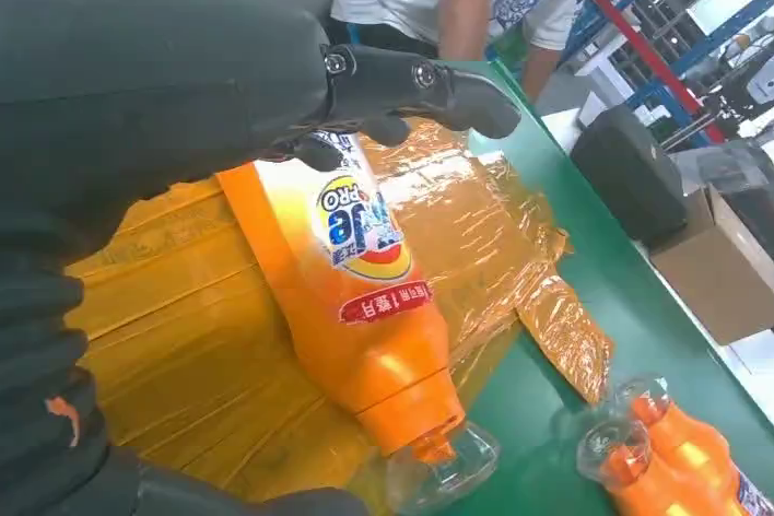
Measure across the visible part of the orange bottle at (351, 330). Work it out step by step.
True span ≈ 7.5 cm
Edge pixels: (298, 354), (431, 295)
Span in the image = √((431 − 298)² + (354 − 295)²) = 145 px
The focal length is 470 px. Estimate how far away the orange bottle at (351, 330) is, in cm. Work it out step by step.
Depth = focal length × true span ÷ span in the image = 470 × 7.5 ÷ 145 = 24.3 cm
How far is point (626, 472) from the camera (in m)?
0.356
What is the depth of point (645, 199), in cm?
79.1
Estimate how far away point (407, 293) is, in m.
0.241
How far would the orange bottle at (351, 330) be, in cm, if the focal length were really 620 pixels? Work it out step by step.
Depth = focal length × true span ÷ span in the image = 620 × 7.5 ÷ 145 = 32.1 cm
